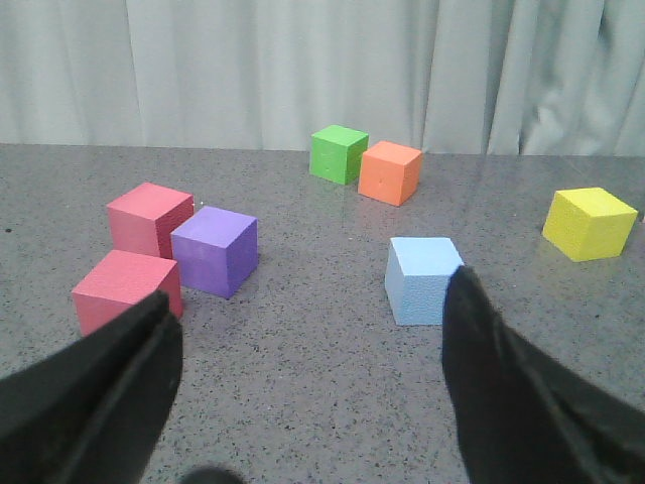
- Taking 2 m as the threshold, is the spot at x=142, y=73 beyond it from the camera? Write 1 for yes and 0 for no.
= 0
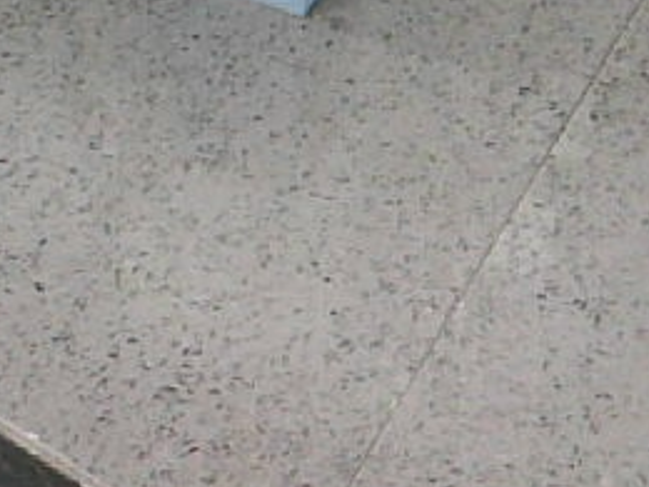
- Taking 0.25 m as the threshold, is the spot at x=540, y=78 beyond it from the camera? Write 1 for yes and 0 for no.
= 1
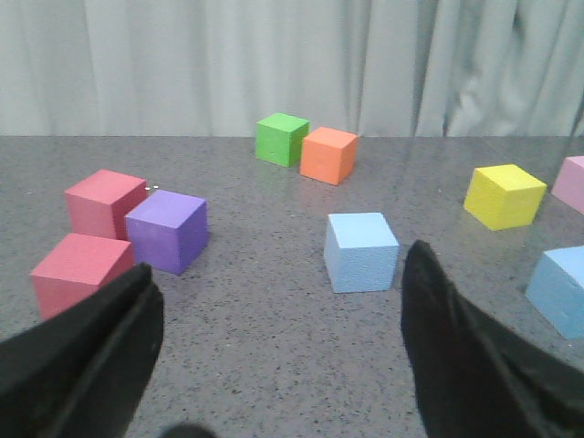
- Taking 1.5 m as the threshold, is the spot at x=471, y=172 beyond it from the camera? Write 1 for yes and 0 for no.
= 0
